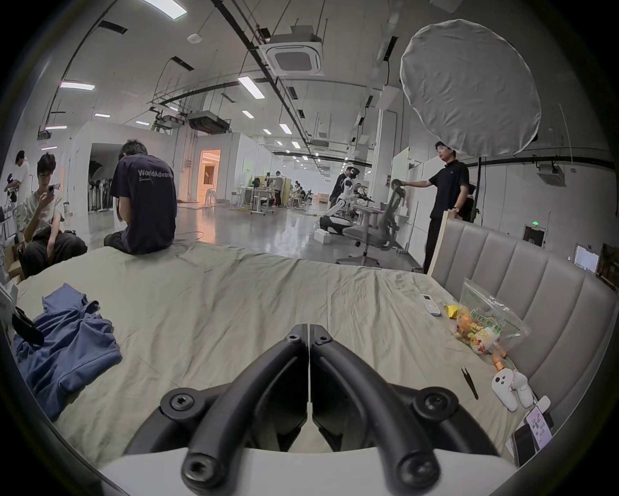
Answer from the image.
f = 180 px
camera depth of the point at column 202, row 293	0.51m
the point at column 312, row 170 depth from viewpoint	6.61m
sensor-to-point at column 201, row 211 distance	4.88m
closer to camera (the point at column 270, row 356 vs the point at column 352, row 124)	the point at column 270, row 356
distance the point at column 312, row 170 to the point at column 215, row 284	6.81m
